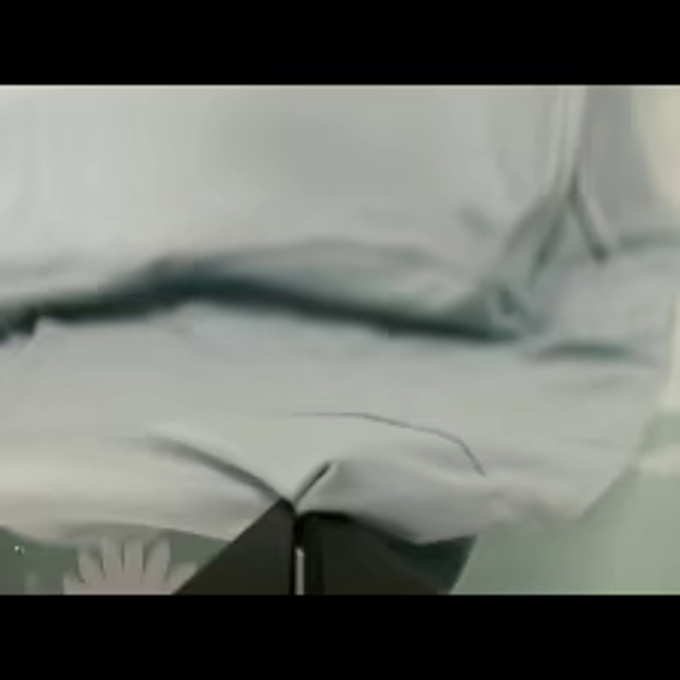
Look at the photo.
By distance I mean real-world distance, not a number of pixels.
Give an estimate of the distance between the spot at pixel (584,557) and the spot at pixel (305,538). Estimated: 16.2 centimetres.
Give an estimate of the distance between the spot at pixel (341,532) and the spot at pixel (648,563). Estimated: 17.3 centimetres.
Give an estimate of the distance between the spot at pixel (678,411) and the spot at pixel (529,578). Estimated: 9.1 centimetres.
Give me the range from the camera to the spot at pixel (529,578). Looks like 29.4 centimetres.
